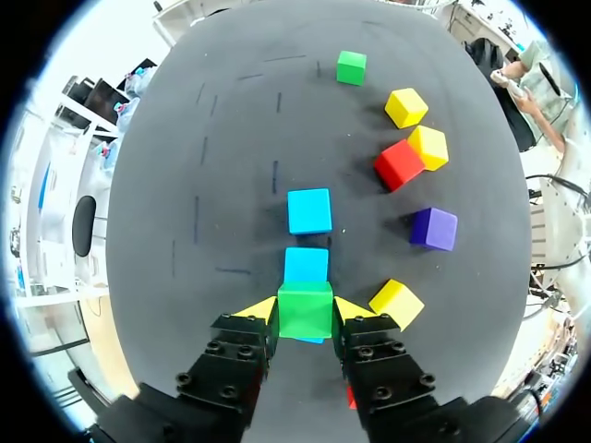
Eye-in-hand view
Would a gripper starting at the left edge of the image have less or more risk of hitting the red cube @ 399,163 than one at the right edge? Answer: less
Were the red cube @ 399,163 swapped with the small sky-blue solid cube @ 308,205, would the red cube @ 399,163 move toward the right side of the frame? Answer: no
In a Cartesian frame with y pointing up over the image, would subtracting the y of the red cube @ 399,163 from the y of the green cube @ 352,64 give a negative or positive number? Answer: positive
